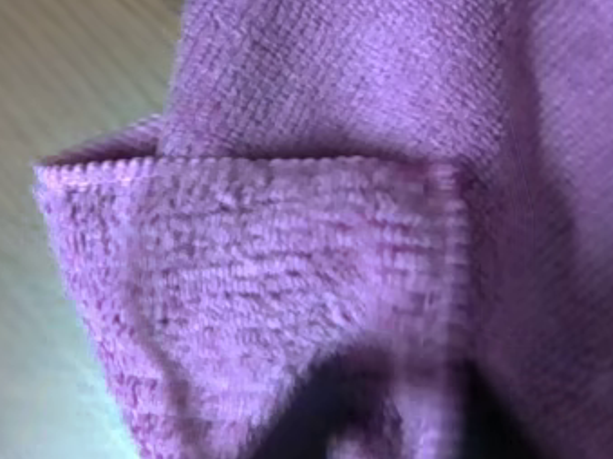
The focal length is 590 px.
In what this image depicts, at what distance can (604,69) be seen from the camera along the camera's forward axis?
0.289 ft

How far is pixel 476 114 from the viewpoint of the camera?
0.300ft

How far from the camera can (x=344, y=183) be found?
0.097 meters

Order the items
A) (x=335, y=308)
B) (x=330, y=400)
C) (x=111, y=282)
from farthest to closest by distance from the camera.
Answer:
(x=111, y=282) → (x=335, y=308) → (x=330, y=400)

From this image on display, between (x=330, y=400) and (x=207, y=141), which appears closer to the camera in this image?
(x=330, y=400)

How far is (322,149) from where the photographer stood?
104 mm

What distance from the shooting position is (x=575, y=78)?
0.090 meters

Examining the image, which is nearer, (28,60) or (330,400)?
(330,400)

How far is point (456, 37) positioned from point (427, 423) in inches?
2.50

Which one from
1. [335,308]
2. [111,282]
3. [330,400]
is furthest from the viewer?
[111,282]

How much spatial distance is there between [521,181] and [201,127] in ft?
0.190

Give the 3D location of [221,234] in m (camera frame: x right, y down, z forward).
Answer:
(-0.015, 0.001, 0.108)

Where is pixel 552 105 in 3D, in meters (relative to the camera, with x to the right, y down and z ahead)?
(0.041, -0.021, 0.092)

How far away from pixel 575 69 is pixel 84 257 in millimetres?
101

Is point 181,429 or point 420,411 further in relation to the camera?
point 181,429

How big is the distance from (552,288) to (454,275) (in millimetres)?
19

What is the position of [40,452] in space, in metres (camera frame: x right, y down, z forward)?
(-0.063, 0.053, 0.154)

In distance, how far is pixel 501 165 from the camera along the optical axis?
3.63 inches

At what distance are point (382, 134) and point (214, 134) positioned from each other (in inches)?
1.24

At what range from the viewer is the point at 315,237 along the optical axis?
0.326 ft

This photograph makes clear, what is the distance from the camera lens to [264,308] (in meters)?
0.107

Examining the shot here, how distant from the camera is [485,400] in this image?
0.249 feet
